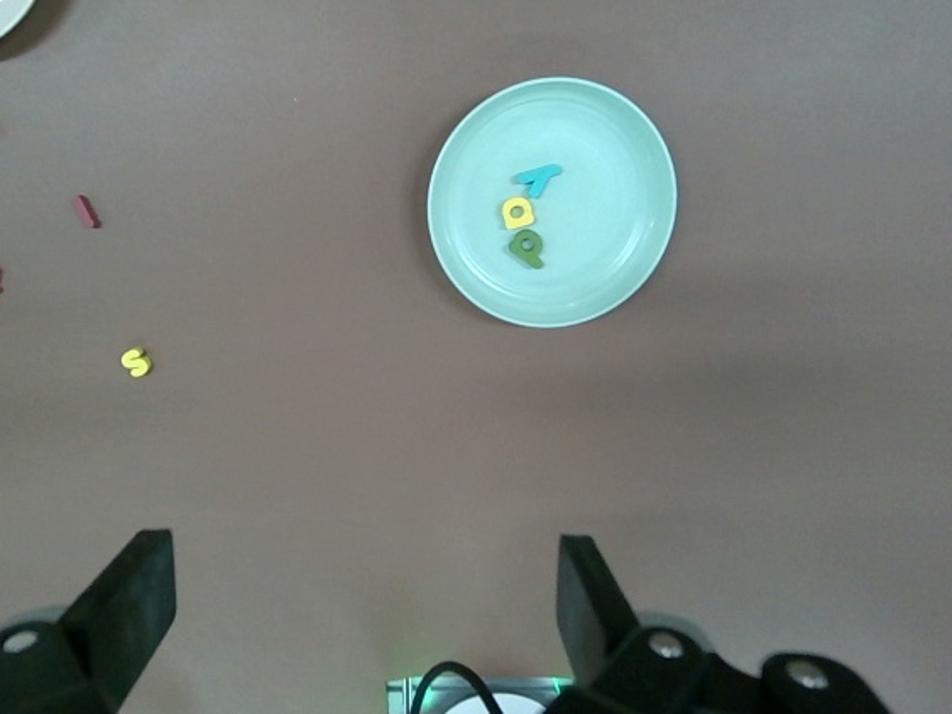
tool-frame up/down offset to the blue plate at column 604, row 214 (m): up by 0.095
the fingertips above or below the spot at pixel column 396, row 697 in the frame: above
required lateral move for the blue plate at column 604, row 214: right
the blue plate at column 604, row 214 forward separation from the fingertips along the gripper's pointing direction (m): 0.391
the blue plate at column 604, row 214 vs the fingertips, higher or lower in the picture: higher
